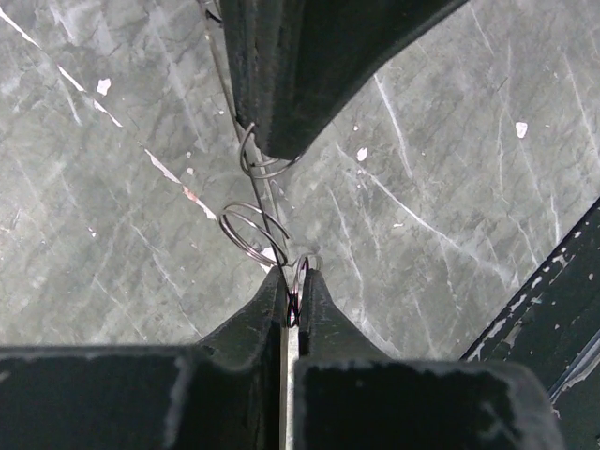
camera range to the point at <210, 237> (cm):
22.2
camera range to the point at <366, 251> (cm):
23.6
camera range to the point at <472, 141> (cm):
24.4
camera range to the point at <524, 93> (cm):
24.9
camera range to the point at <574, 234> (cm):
25.6
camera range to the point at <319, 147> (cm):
23.0
